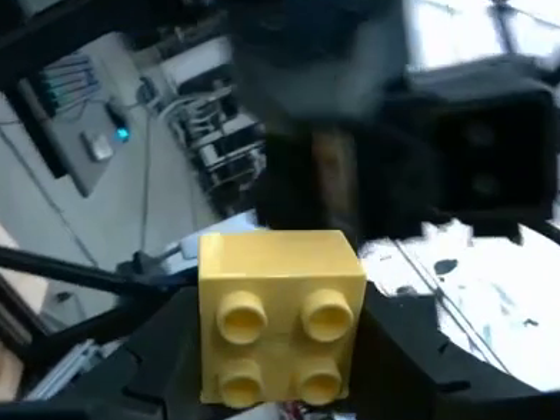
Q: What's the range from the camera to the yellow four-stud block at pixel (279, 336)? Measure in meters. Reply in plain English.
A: Relative to the camera, the yellow four-stud block at pixel (279, 336) sits at a depth of 0.090 meters.
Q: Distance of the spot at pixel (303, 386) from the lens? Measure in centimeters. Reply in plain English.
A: The estimated depth of the spot at pixel (303, 386) from the camera is 9.1 centimeters.
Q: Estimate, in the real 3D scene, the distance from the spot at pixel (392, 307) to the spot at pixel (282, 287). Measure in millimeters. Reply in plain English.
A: Between the spot at pixel (392, 307) and the spot at pixel (282, 287), the distance is 21 millimeters.
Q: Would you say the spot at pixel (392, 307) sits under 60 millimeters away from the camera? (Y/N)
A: N
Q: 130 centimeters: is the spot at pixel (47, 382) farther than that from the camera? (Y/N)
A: N
